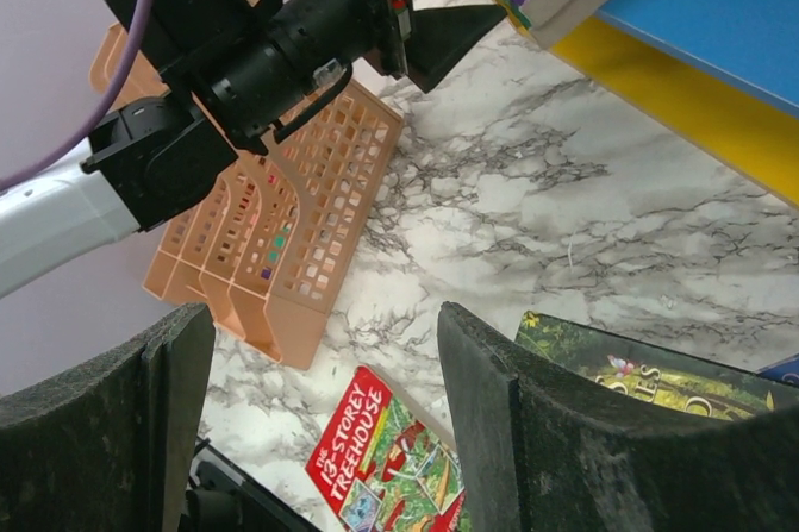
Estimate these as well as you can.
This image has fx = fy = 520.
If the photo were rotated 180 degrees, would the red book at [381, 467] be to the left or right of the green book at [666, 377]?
Right.

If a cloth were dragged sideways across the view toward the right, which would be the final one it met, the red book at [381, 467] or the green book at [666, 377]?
The green book.

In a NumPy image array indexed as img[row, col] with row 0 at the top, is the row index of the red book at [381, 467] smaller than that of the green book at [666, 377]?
No.

